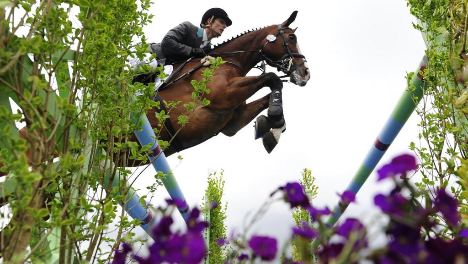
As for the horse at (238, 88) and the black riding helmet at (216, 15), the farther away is the black riding helmet.
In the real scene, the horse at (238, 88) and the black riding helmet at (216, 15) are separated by 0.9 m, point to point.
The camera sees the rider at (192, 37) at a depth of 4.0 m.
